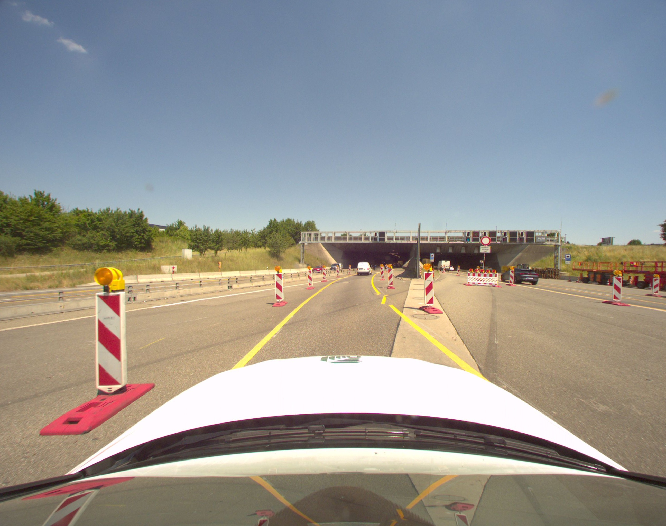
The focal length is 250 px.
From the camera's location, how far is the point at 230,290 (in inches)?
648

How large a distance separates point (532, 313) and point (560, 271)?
48310 millimetres

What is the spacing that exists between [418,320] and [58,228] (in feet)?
163

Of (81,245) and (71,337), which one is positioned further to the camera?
(81,245)

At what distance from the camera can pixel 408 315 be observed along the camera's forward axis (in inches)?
289

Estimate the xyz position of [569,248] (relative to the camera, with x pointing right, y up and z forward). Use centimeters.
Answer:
(5263, 286, 5653)

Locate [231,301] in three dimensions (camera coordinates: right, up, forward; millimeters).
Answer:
(-4770, -1777, 11211)

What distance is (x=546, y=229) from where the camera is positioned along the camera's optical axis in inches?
1893

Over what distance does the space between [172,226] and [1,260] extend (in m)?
38.9

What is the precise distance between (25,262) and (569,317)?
48.9 metres

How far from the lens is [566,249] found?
187 feet

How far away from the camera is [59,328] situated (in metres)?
6.45

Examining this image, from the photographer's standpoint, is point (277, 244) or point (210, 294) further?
point (277, 244)

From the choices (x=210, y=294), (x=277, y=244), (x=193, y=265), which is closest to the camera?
(x=210, y=294)

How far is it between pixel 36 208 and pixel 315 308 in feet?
146

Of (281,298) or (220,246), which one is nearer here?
(281,298)

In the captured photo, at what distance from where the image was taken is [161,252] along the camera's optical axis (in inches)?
1997

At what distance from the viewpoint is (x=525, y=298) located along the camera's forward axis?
1244 centimetres

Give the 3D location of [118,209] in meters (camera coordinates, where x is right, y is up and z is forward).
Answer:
(-36.76, 8.54, 41.72)

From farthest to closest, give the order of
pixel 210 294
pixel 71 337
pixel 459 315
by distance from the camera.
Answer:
pixel 210 294 → pixel 459 315 → pixel 71 337

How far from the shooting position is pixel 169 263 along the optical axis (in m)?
32.8

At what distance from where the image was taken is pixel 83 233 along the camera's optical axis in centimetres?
4066

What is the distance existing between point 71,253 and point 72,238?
10.8 feet
